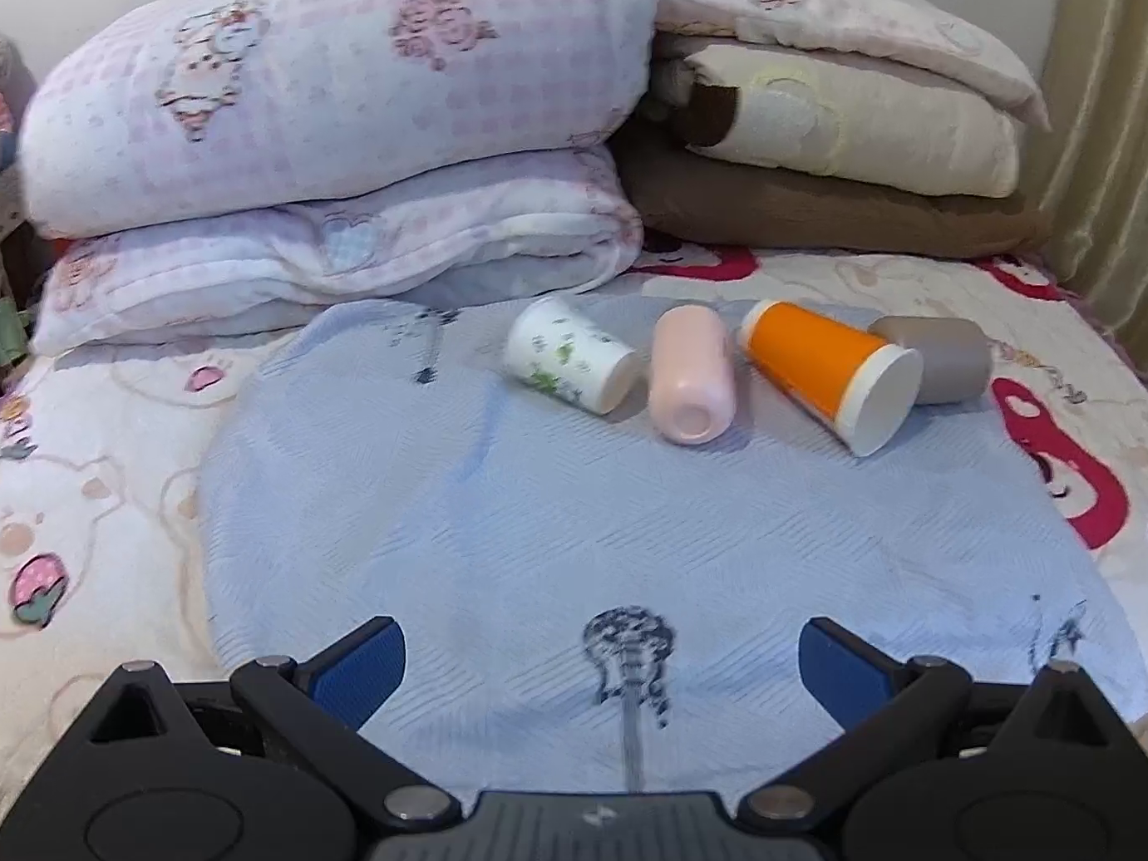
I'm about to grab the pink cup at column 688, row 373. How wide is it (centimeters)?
6.1cm
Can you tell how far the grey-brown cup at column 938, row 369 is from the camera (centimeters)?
44.2cm
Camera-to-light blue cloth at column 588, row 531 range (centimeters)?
38.4cm
